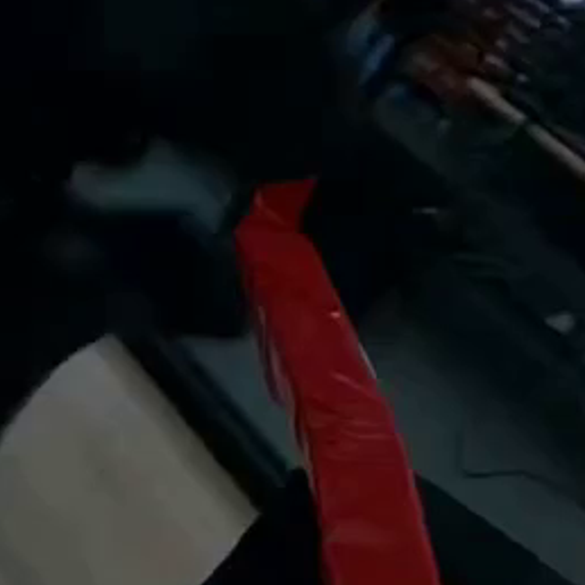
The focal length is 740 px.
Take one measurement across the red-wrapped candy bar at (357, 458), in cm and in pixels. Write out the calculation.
Real size ≈ 1.2 cm
Opposite edges: (308, 470), (405, 448)
Apparent size = sqrt((405 - 308)^2 + (470 - 448)^2) = 99 px
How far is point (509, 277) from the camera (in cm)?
298.4
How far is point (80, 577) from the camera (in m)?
0.290
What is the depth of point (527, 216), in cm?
299.8
